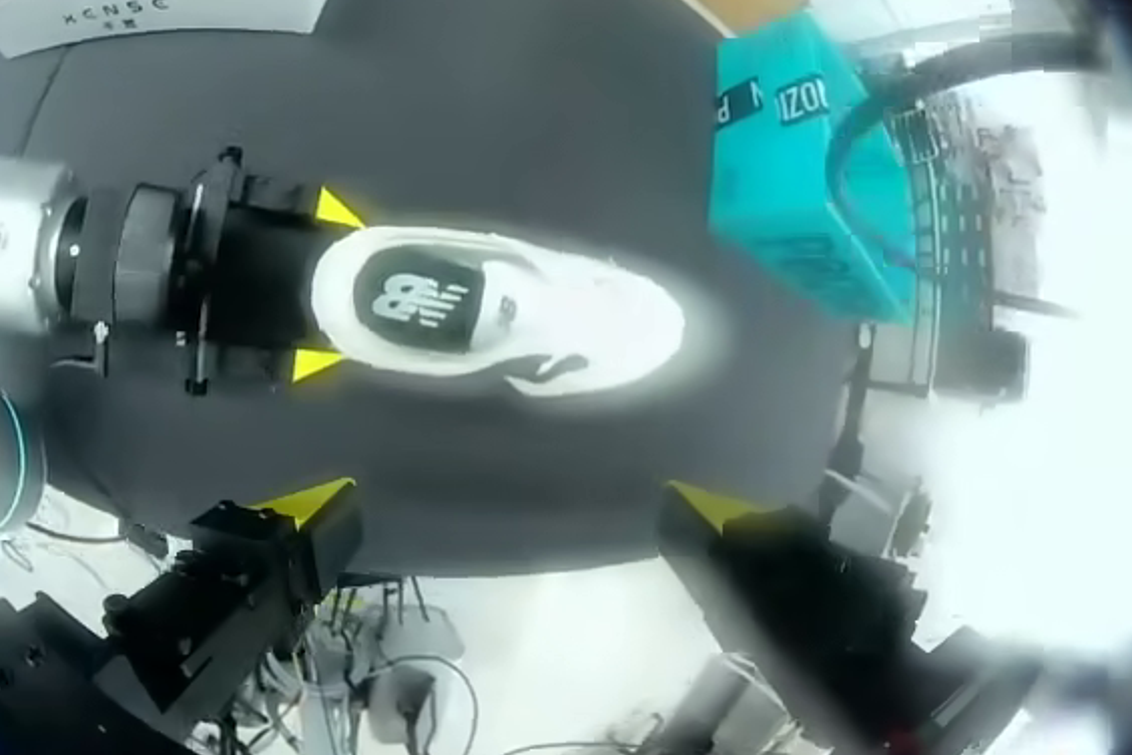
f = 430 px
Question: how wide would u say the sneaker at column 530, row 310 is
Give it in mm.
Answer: 78 mm.

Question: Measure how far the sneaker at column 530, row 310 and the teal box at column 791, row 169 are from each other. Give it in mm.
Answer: 306 mm.

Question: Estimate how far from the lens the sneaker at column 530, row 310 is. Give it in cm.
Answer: 24.1 cm.

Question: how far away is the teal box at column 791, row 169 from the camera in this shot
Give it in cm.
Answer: 32.2 cm.

